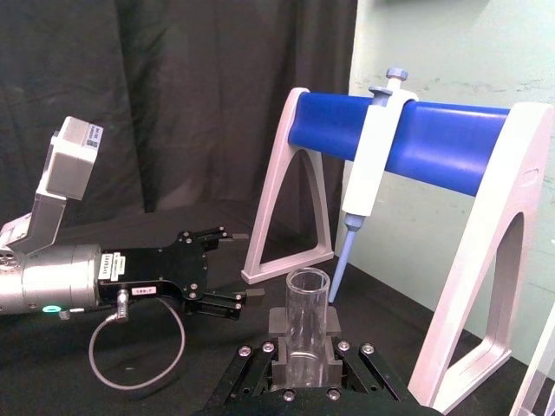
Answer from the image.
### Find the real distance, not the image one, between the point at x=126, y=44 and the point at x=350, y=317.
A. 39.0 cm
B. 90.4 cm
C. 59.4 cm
C

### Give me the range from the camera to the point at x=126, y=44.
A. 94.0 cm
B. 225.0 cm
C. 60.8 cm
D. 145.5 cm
C

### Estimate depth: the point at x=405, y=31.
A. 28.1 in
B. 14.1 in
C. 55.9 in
A

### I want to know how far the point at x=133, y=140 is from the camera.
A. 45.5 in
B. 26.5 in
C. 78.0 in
B

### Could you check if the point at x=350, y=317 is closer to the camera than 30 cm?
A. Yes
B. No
B

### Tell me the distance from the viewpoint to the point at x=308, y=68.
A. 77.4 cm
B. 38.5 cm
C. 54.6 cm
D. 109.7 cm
A

